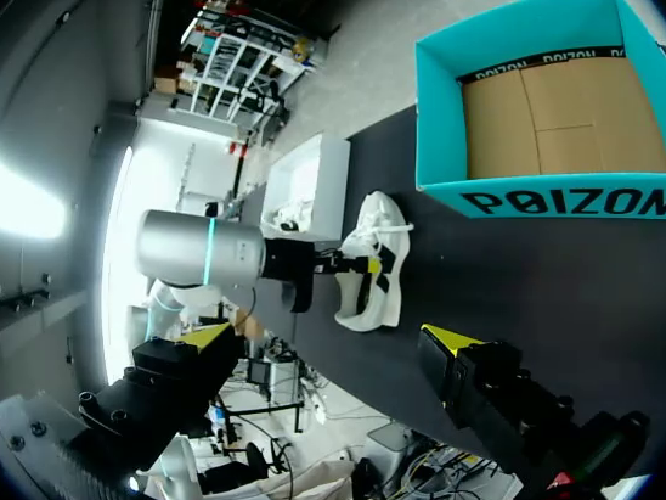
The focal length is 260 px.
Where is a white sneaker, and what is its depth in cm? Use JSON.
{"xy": [379, 236], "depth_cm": 48.5}
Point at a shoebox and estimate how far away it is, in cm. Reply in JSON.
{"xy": [506, 121], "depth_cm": 33.2}
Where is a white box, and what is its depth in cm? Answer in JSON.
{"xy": [300, 181], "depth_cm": 93.4}
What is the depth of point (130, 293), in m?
3.611
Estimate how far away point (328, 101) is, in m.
2.561
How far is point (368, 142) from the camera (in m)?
0.651
